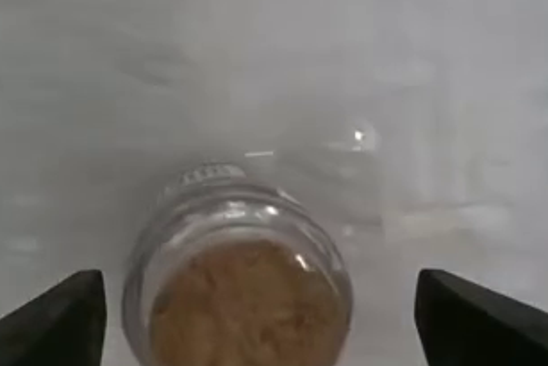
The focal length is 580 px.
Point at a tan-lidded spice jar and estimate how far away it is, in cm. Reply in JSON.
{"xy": [240, 290], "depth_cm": 9.0}
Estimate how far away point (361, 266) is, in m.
0.157
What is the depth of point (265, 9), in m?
0.145
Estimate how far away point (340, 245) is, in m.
0.156
